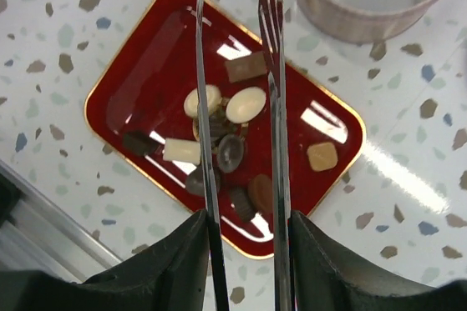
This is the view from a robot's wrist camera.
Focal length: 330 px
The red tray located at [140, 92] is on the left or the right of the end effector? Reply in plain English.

Left, I think.

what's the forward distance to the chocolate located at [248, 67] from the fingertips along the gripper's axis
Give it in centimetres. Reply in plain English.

Estimated 18.9 centimetres.

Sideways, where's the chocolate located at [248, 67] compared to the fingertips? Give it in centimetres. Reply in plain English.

Roughly 0.2 centimetres left for the chocolate located at [248, 67].

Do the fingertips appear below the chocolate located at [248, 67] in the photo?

Yes.

